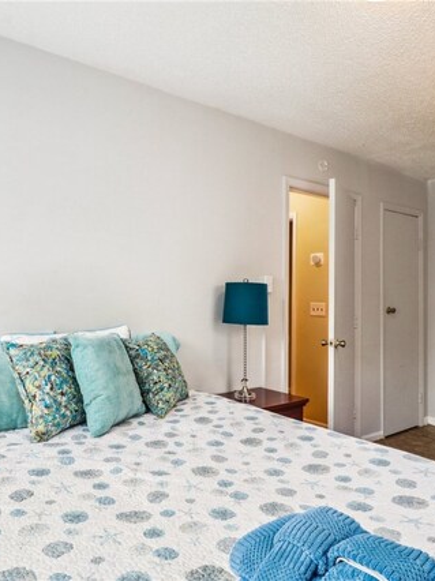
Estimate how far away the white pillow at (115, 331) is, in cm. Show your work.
Endpoints: (74, 332), (131, 332)
Physical size ≈ 29.6 cm
Size in the image = 131 - 74 = 57 px
Focal length ≈ 460 px
Depth = focal length · physical size / size in the image = 460 · 29.6 / 57 = 238.9 cm
